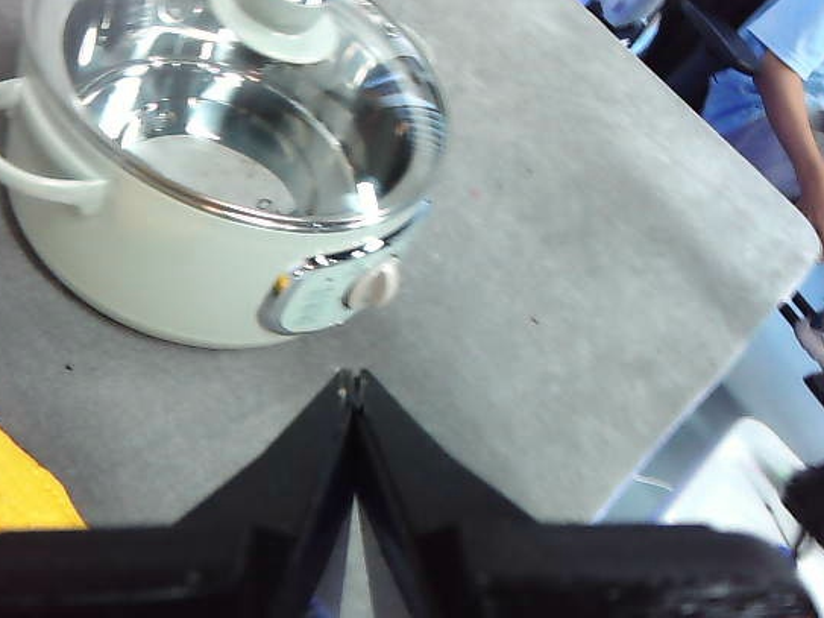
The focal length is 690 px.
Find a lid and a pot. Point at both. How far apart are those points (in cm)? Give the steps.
Lid: pixel (235, 75), depth: about 46.6 cm
Pot: pixel (214, 166), depth: about 49.1 cm
Offset in the image plane: about 6.2 cm
Depth offset = 49.1 - 46.6 = 2.5 cm
Distance = sqrt(offset in the image plane^2 + depth offset^2) = sqrt(6.2^2 + 2.5^2) = 6.7 cm
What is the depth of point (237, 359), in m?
0.428
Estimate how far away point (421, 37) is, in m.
0.744
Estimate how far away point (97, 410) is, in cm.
37.6
